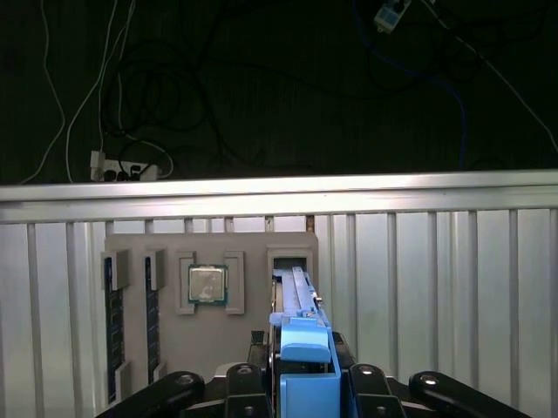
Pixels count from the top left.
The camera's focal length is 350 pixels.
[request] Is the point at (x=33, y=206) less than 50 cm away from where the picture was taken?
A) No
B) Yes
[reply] B
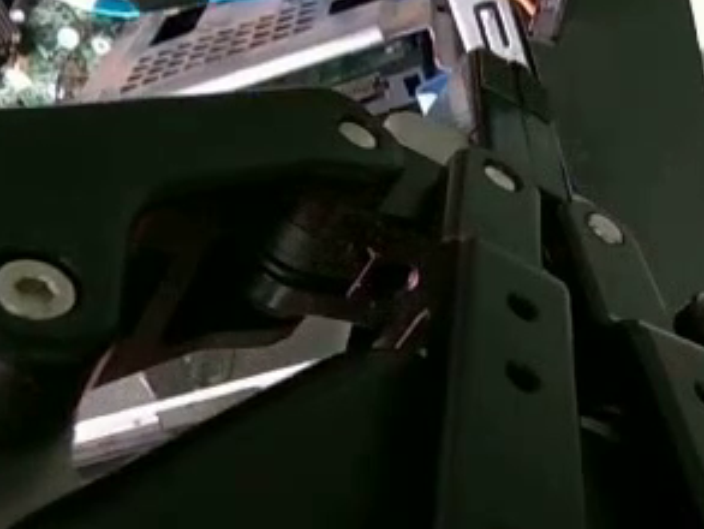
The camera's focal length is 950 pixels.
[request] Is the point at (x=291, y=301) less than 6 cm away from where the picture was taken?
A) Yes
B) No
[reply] B
